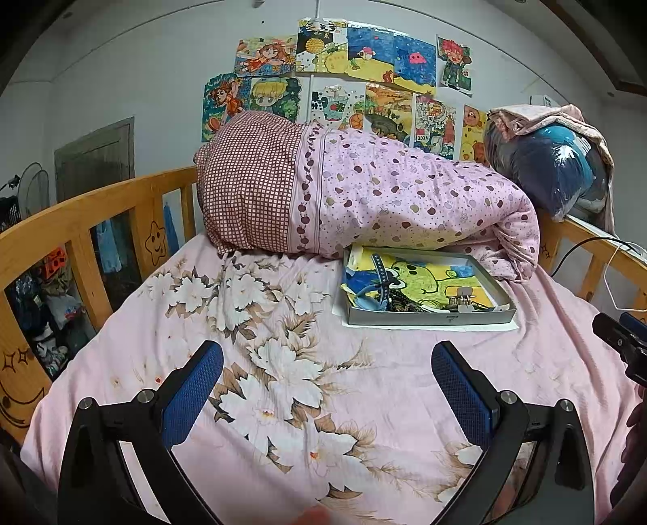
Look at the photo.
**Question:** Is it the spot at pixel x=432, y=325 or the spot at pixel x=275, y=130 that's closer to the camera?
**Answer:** spot at pixel x=432, y=325

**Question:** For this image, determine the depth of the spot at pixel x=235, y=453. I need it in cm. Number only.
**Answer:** 18.6

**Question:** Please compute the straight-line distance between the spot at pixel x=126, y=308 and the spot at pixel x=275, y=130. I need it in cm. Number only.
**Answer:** 55.4

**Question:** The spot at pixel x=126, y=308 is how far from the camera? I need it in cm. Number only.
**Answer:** 31.0

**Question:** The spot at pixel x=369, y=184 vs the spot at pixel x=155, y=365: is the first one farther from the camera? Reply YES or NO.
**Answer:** YES.

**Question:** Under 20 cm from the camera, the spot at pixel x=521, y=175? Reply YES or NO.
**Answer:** NO.

